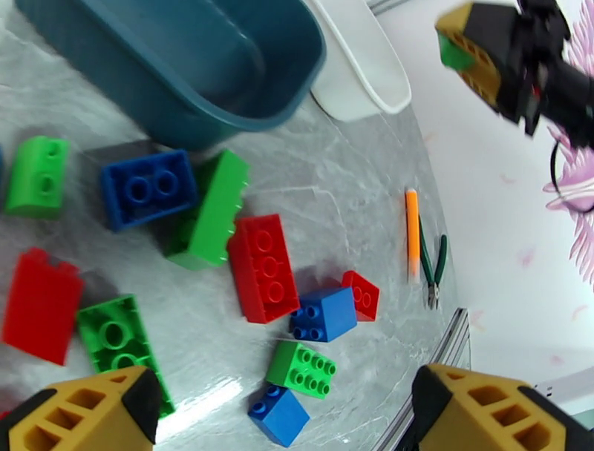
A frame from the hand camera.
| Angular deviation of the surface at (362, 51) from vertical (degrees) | 6 |
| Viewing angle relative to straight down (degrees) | 48 |
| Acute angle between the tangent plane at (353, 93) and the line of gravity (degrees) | 13 |
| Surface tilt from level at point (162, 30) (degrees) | 1 |
